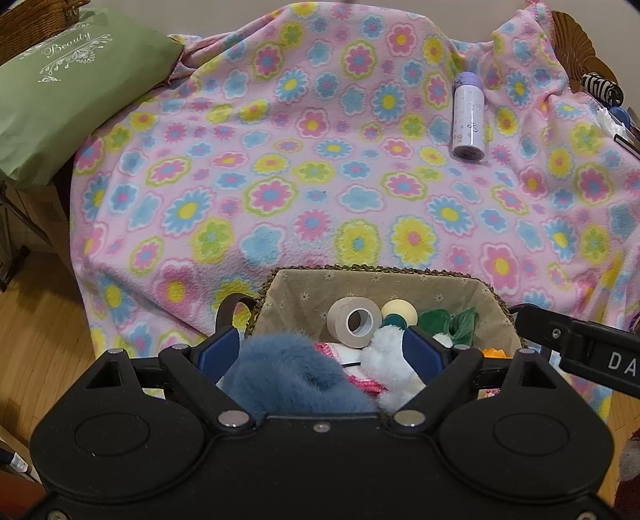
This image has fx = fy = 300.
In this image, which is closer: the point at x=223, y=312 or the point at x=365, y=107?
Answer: the point at x=223, y=312
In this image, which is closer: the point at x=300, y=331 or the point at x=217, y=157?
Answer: the point at x=300, y=331
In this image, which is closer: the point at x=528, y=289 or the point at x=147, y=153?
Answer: the point at x=528, y=289
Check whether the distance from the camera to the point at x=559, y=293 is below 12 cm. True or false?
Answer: false
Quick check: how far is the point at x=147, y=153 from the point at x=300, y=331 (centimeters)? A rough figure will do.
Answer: approx. 38 cm
